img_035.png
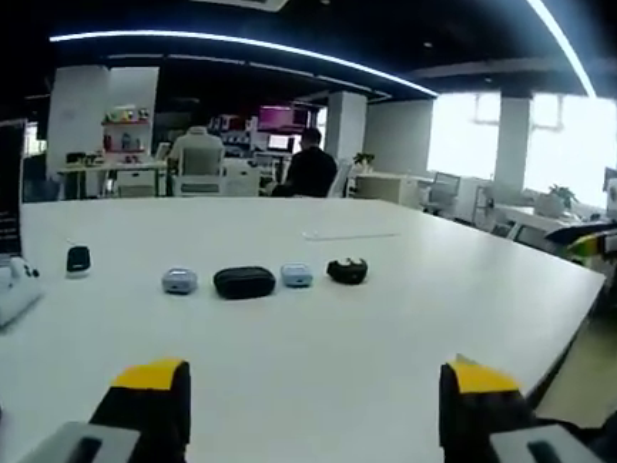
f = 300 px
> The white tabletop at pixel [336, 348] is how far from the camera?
Somewhere near 32.0 cm.
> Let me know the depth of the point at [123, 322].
About 30.3 cm.
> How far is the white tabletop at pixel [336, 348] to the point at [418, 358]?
Looks like 9.4 cm.
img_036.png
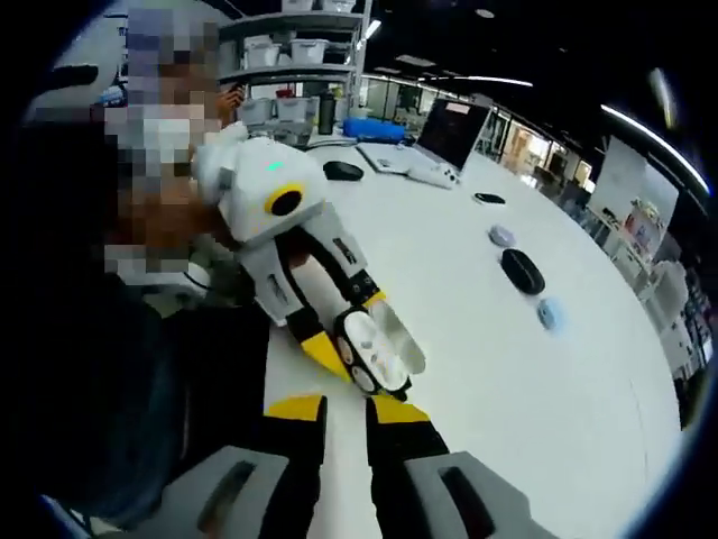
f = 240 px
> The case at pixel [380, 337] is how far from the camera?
The case at pixel [380, 337] sits about 16.3 cm away.
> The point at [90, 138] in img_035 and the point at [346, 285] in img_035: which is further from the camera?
The point at [90, 138] in img_035, I'd say.
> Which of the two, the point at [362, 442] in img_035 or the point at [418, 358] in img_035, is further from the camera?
The more distant is the point at [418, 358] in img_035.
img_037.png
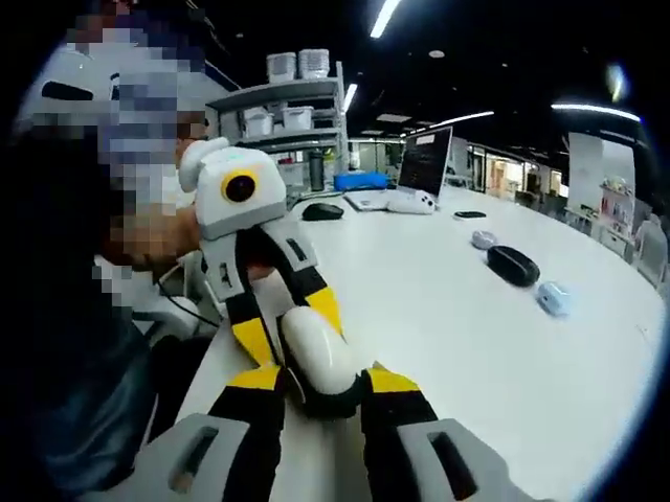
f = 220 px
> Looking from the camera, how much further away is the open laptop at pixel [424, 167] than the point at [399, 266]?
Close to 36.0 cm.
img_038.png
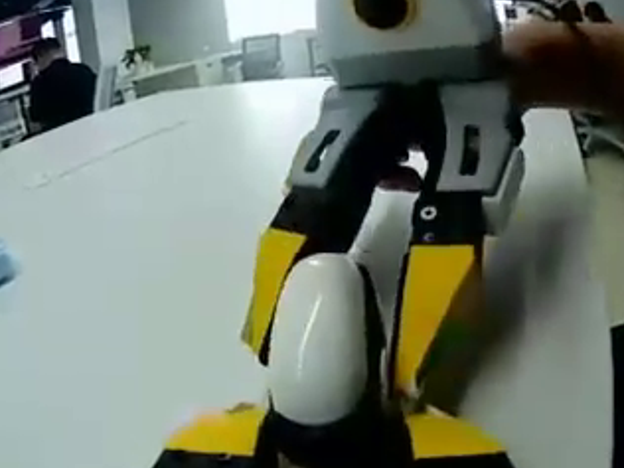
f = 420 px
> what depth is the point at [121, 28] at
546.7 cm or so.
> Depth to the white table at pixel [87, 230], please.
Looks like 30.0 cm.
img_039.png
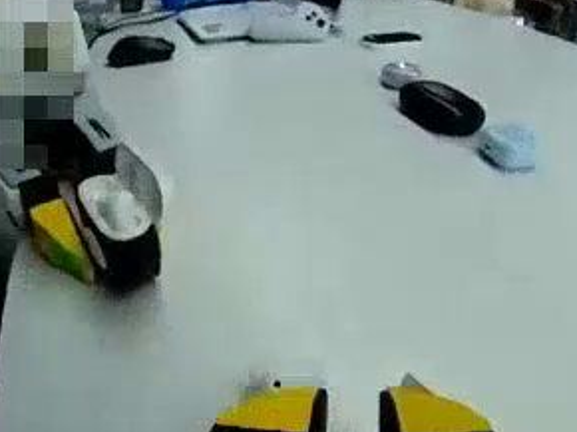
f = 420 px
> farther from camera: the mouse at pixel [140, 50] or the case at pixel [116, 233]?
The farther one is the mouse.
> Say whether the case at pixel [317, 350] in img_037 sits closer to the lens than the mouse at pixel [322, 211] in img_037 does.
Yes
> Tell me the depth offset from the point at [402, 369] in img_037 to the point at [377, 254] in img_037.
Roughly 17.8 cm.
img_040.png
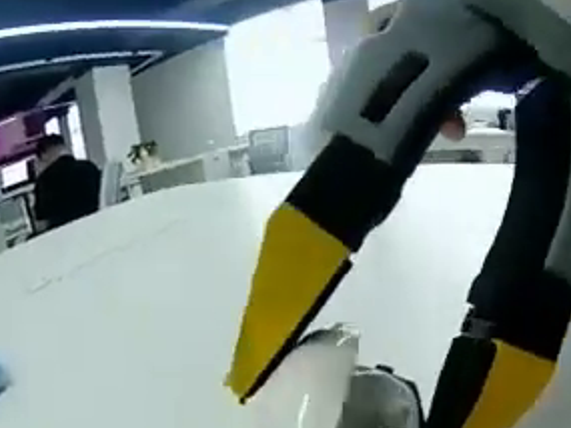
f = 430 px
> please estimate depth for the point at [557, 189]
It's 10.4 cm away.
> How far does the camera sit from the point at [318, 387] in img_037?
The camera is 9.4 cm from the point at [318, 387] in img_037.
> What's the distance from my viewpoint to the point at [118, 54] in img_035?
Depth: 363.2 cm.
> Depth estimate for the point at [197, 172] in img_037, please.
14.8 cm from the camera.
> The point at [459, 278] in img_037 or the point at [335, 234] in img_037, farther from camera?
My answer is the point at [335, 234] in img_037.
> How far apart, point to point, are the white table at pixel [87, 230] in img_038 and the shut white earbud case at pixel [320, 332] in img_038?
Roughly 27.1 cm.
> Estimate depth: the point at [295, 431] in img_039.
8.2 cm, roughly.
